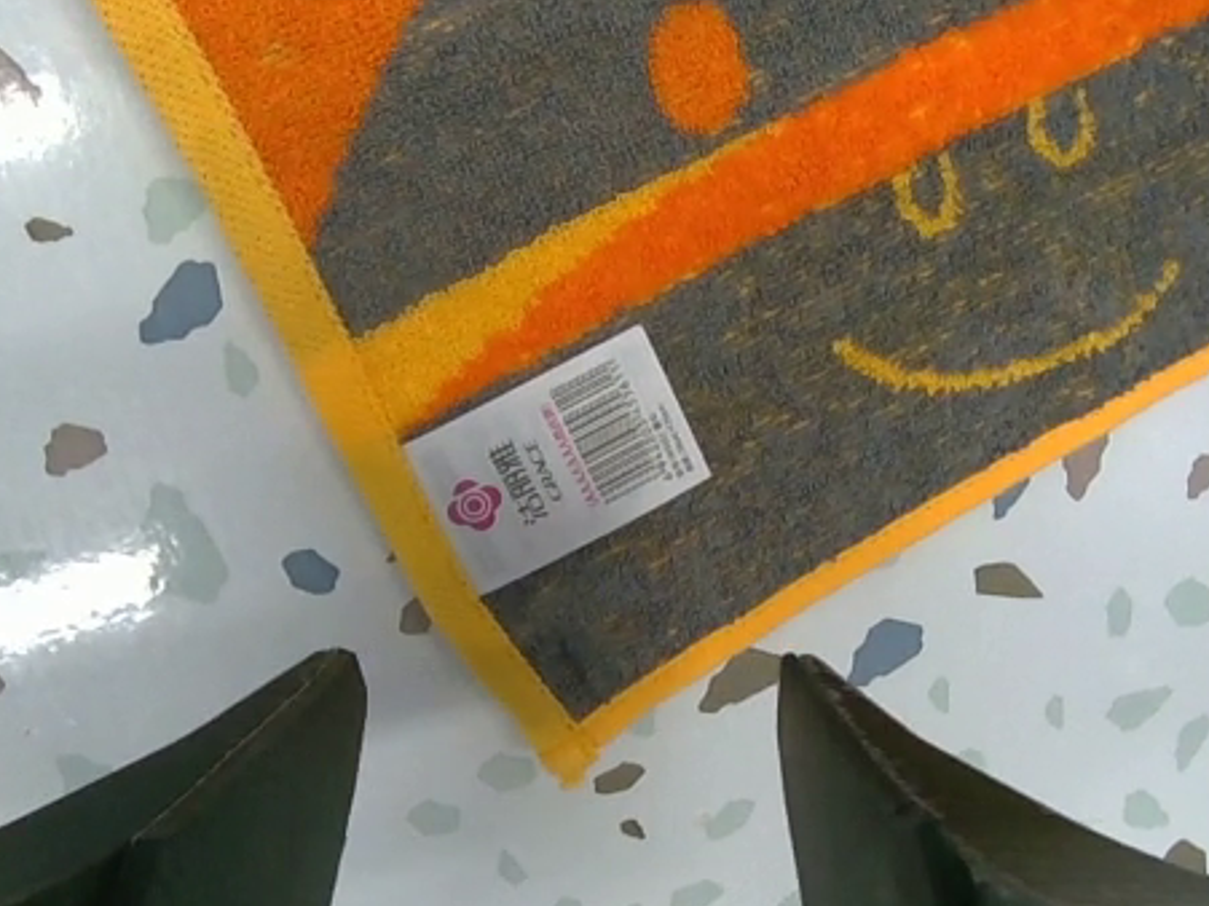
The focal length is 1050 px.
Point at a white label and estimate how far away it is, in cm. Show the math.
Position in the image: (580, 451)
Endpoints: (443, 520), (675, 403)
Size in pixels = √((675 - 443)² + (520 - 403)²) = 260 px
Real size ≈ 4.6 cm
Depth = focal length × real size / size in pixels = 1050 × 4.6 / 260 = 18.6 cm
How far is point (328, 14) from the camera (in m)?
0.157
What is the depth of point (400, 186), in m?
0.167
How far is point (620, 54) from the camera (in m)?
0.169
